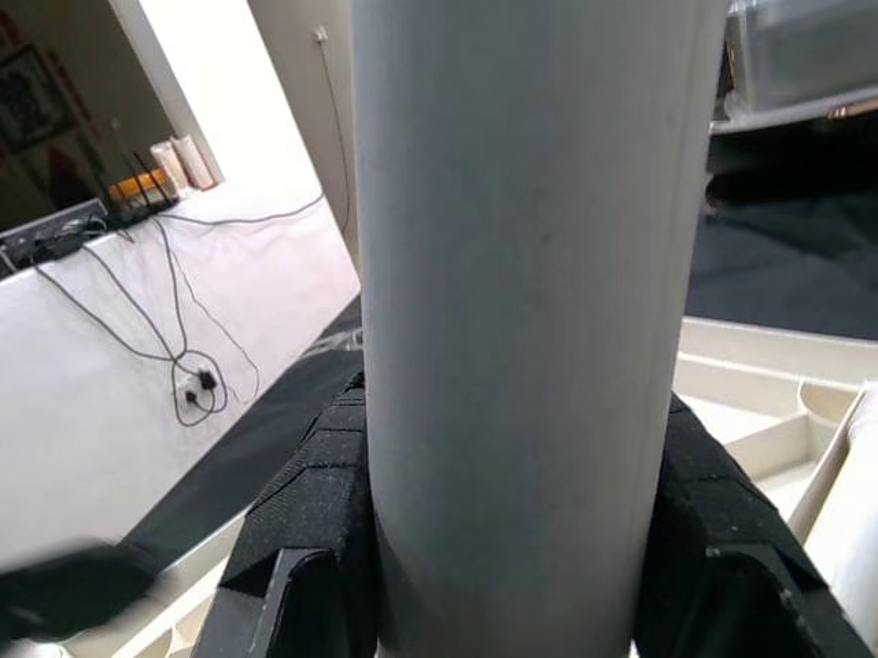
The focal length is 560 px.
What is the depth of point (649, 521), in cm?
6.6
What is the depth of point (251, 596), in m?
0.056
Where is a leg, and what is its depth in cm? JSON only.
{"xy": [530, 274], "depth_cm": 5.3}
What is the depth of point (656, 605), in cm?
6.6
